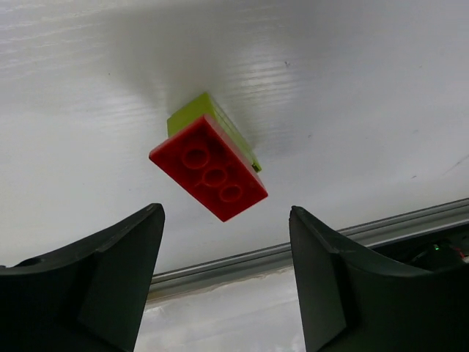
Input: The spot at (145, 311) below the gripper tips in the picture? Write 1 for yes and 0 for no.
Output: 1
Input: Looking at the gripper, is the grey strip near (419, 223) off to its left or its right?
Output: right
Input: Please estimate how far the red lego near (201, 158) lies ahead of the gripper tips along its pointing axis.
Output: 1.4cm
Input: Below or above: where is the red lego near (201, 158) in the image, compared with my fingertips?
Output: above
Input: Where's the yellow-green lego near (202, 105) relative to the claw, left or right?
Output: left
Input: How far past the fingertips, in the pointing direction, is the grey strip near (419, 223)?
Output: 9.8cm
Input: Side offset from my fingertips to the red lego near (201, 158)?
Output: 1.0cm to the left
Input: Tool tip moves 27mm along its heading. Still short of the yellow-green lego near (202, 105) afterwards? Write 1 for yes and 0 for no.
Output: 1
